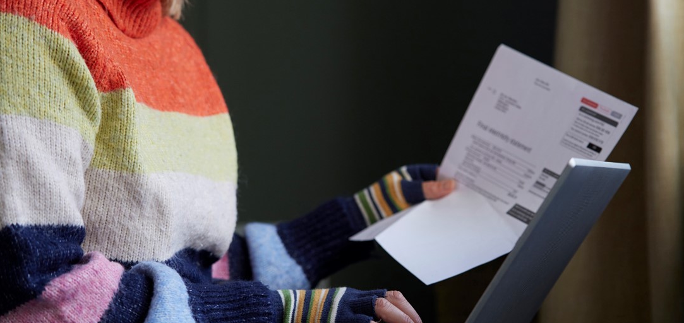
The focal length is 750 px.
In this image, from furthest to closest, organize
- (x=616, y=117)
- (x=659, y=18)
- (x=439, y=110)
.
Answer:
(x=439, y=110) → (x=659, y=18) → (x=616, y=117)

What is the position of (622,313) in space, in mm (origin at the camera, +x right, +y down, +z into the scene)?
(529, 288, 1416)

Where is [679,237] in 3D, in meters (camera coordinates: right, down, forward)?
(0.59, 0.13, 1.31)

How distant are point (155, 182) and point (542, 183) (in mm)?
572

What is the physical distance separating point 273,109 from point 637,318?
1094 mm

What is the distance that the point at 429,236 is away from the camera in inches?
44.0

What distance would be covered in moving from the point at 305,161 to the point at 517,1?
2.30ft

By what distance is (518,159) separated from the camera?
115cm

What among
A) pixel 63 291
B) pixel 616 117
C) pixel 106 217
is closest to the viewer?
pixel 63 291

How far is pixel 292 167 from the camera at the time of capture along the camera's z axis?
207cm

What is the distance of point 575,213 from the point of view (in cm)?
82

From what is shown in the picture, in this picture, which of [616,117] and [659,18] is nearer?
[616,117]

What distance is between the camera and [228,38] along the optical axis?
209 cm

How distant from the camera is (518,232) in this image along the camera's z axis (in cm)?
113

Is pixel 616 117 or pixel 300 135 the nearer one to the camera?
pixel 616 117

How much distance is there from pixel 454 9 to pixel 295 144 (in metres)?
0.56

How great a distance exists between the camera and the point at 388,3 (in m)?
1.98

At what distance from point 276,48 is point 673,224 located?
1157mm

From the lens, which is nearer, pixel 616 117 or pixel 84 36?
pixel 84 36

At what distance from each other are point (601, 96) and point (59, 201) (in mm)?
745

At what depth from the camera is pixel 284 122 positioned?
2074 mm

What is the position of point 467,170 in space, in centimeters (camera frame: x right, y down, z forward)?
(20, 1, 122)

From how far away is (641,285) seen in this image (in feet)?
4.61
